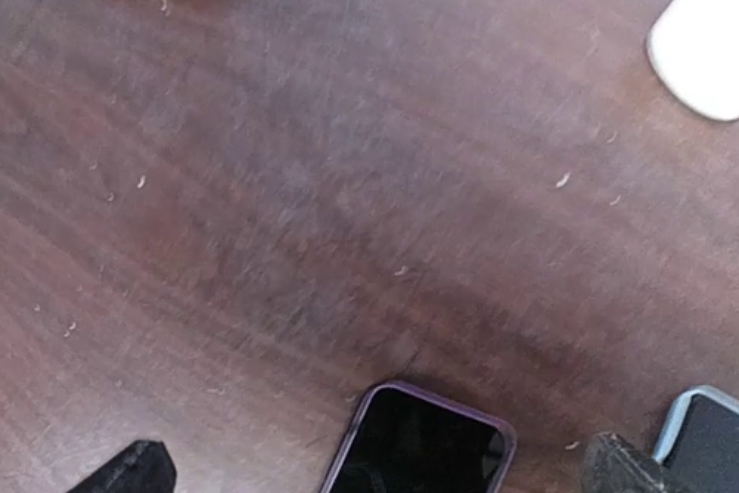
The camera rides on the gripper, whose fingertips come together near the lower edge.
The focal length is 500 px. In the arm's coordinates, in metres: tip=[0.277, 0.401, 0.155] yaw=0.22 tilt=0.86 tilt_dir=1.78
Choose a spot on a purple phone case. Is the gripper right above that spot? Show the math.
Purple phone case: at (400, 385)
Going straight down, the gripper lands at: (375, 452)
Gap right in the picture: about 0.012 m
Gap up in the picture: about 0.030 m
Picture right, in the arm's axes = (cos(yaw), sin(yaw)) = (cos(0.22), sin(0.22)) = (0.976, 0.218)
Picture up, in the arm's axes = (-sin(yaw), cos(yaw)) = (-0.218, 0.976)
Move = gap right * picture right + gap up * picture up = 0.012 * (0.976, 0.218) + 0.030 * (-0.218, 0.976) = (0.005, 0.032) m
Goal = tip + move = (0.277, 0.401) + (0.005, 0.032) = (0.282, 0.433) m
Distance to move = sqrt(0.005^2 + 0.032^2) = 0.032 m
Lined up (within 0.02 m)? 0.032 >= 0.02, so no
